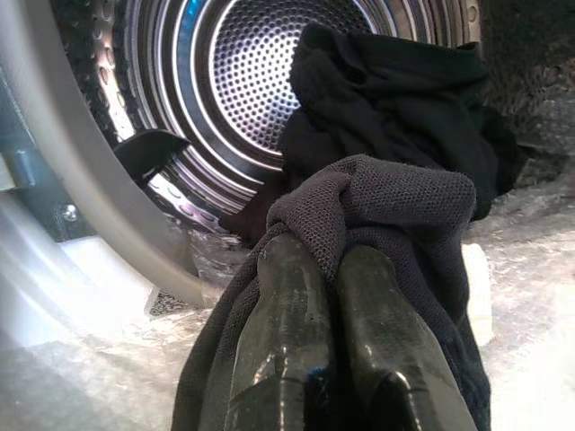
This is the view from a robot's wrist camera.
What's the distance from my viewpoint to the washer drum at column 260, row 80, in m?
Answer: Its depth is about 0.676 m.
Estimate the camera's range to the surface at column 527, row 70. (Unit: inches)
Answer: 17.4 in, roughly.
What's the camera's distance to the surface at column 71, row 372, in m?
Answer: It's roughly 0.179 m from the lens.
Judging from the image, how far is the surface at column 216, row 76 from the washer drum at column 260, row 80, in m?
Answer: roughly 0.081 m
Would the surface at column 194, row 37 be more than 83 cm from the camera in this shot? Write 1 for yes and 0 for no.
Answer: 0
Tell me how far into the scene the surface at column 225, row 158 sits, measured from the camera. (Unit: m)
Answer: That's 0.688 m.
